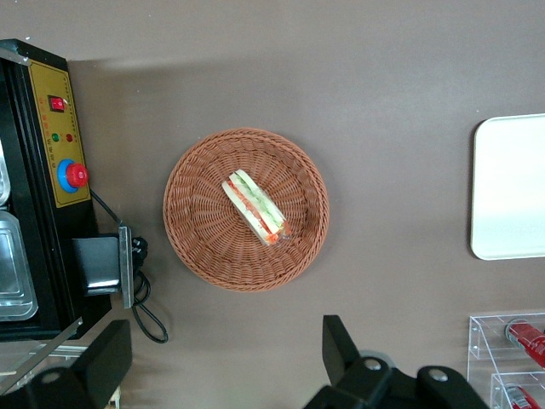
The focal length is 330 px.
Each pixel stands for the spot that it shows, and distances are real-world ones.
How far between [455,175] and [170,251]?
56.3 cm

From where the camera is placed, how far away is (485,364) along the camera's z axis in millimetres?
680

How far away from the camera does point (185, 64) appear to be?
0.588m

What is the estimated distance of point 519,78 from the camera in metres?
0.573

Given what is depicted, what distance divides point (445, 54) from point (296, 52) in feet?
0.848

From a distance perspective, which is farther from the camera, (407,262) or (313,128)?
(407,262)

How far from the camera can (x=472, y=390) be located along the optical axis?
93 millimetres

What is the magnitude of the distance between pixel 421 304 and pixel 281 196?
35.9 centimetres

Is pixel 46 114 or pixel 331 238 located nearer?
pixel 46 114

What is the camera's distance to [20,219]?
510 millimetres

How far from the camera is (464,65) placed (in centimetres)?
57.2

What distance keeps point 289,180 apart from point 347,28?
11.01 inches

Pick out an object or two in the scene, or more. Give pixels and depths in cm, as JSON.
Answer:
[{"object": "basket", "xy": [196, 247], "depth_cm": 62.0}, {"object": "sandwich", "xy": [255, 207], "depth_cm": 53.4}, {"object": "tray", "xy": [511, 187], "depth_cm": 60.5}]

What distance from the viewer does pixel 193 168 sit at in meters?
0.588

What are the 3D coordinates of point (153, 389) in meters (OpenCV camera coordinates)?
(-0.266, 0.397, 0.721)

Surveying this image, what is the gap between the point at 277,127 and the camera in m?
0.603

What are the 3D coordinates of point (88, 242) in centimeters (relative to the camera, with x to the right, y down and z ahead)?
(-32.8, 5.9, 57.8)
